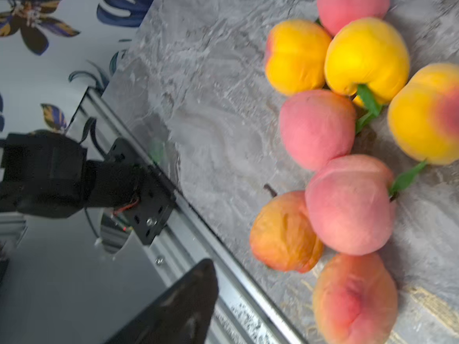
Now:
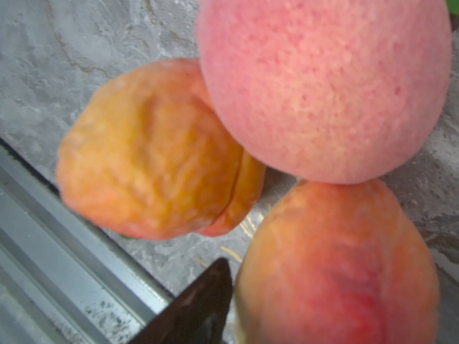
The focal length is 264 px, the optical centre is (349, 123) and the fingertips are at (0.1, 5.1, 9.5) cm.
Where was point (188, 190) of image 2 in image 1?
[297, 251]
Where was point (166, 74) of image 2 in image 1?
[291, 202]
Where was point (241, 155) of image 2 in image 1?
[316, 235]
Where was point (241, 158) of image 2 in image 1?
[316, 237]
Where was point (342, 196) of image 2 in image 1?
[354, 259]
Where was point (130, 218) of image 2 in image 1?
[277, 260]
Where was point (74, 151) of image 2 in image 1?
[261, 233]
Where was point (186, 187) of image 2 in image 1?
[297, 249]
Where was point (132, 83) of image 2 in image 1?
[279, 206]
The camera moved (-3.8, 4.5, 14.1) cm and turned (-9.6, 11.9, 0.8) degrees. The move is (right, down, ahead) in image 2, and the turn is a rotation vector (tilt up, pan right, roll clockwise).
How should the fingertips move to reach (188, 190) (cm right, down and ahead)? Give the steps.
Same point in image 1: (297, 251)
Lens distortion: small
Corrected for the turn = (297, 251) rotated by (9.6, -11.9, -0.8) degrees = (244, 207)
Shift in x = 244 - 188 = 56 px
Pixels from centre = 244 - 349 = -105 px
Depth = (focal length × move right - pixels from centre × move ahead) / shift = (264 × (-3.8) - (-105) × 14.1) / 56 = (-1003.2 - (-1480.5)) / 56 = 477.3 / 56 = 8.5 cm
Right of the camera ≈ -5.2 cm
Down from the camera ≈ 2.0 cm
From the fingertips = (right, down, depth) - fingertips = (-5.2, 2.0, 8.5) - (0.1, 5.1, 9.5) = (-5.3, -3.1, -1.0) cm
Would the fingertips close on that exact spot? no
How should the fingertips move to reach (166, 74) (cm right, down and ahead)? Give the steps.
Same point in image 1: (291, 202)
Lens distortion: small, but non-square pixels can throw off triangulation
Depth ≈ 9.4 cm
Right of the camera ≈ -6.6 cm
Down from the camera ≈ -1.6 cm
From the fingertips = (right, down, depth) - fingertips = (-6.6, -1.6, 9.4) - (0.1, 5.1, 9.5) = (-6.7, -6.7, -0.1) cm
Would the fingertips close on that exact spot? no
